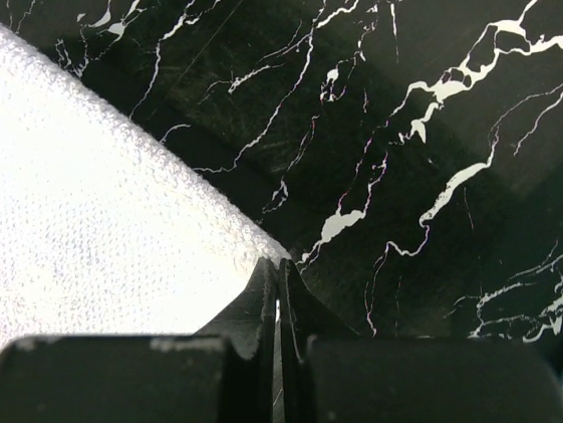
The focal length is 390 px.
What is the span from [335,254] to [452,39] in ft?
0.446

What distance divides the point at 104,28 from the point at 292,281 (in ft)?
0.678

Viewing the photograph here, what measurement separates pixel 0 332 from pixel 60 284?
0.178ft

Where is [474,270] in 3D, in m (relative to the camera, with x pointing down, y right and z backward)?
(0.034, 0.110, -0.223)

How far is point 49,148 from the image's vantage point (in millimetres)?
195

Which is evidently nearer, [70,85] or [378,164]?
[70,85]

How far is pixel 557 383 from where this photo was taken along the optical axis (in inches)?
1.25

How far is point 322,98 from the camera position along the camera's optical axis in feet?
0.739

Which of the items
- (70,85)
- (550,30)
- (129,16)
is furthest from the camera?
(129,16)

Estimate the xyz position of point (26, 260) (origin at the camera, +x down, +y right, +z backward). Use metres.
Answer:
(0.030, -0.157, -0.239)

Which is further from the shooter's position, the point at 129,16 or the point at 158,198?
the point at 129,16

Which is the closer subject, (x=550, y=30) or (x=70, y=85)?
(x=70, y=85)

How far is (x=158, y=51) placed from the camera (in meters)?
0.233

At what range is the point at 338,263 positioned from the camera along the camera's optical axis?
0.230 meters

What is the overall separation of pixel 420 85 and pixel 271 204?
10.7cm

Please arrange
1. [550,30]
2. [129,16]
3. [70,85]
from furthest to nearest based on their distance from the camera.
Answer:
1. [129,16]
2. [550,30]
3. [70,85]

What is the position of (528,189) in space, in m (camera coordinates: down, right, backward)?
(-0.012, 0.138, -0.218)

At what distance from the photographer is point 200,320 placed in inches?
8.91

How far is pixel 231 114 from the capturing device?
231mm

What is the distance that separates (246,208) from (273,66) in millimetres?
83

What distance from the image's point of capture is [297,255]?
0.762 feet

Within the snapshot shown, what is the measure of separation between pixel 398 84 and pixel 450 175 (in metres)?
0.058

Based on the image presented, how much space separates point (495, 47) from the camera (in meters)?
0.215
